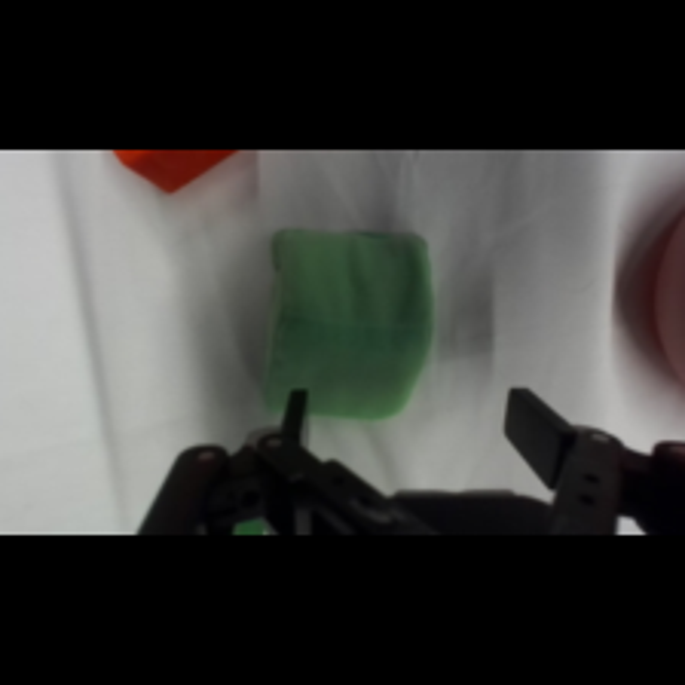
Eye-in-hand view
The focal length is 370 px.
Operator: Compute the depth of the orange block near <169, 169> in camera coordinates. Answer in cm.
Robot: 16.4 cm.
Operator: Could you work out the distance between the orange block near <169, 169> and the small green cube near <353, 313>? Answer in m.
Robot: 0.103 m.
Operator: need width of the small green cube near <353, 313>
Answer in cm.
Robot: 7.2 cm.
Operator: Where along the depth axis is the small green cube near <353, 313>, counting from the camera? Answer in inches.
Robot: 6.5 in.
